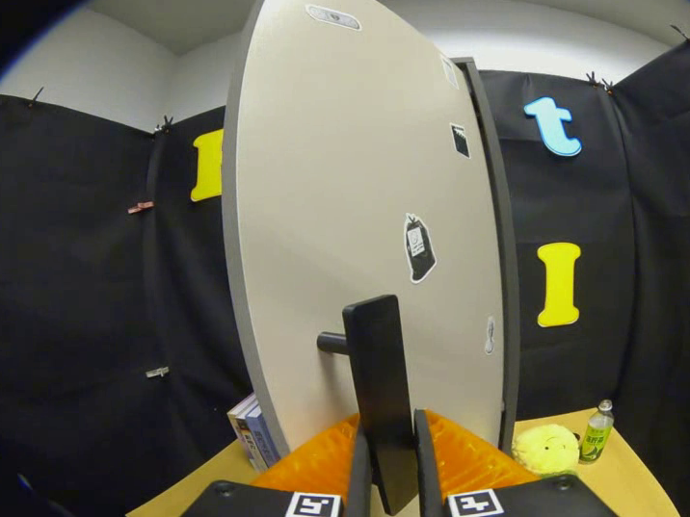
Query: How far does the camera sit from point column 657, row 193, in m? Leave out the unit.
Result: 0.597
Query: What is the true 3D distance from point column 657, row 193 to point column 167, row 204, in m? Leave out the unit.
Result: 1.703
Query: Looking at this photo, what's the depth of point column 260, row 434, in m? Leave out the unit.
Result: 0.580
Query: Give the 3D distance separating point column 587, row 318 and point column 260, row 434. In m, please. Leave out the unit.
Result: 0.998
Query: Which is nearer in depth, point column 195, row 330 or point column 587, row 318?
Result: point column 587, row 318
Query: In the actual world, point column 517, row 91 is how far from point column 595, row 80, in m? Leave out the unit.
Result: 0.374
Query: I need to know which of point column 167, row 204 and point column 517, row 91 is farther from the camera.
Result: point column 167, row 204
